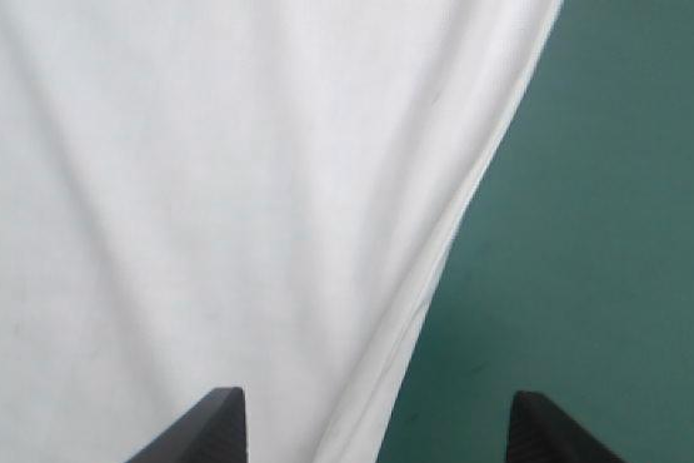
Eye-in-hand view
Operator: How far ahead along the tool axis is the T-shirt seen at [223, 225] from the TCP?
Robot: ~5.2 in.
Operator: Estimate how far the T-shirt seen at [223, 225] sits to the left or right of the gripper tips.
Robot: Left 2.4 in.
